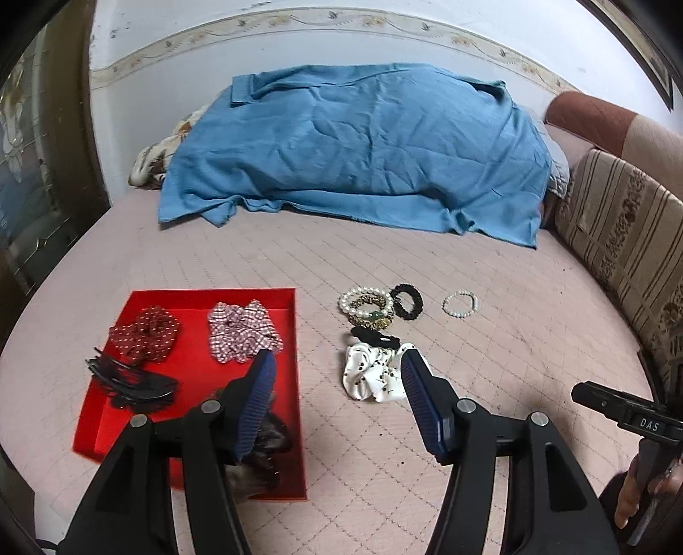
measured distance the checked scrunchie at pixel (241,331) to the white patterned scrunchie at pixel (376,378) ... 143 mm
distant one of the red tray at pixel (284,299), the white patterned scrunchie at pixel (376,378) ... the red tray
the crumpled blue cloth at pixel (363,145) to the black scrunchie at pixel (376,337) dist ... 403 mm
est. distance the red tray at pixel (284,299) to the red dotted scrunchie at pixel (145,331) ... 180 mm
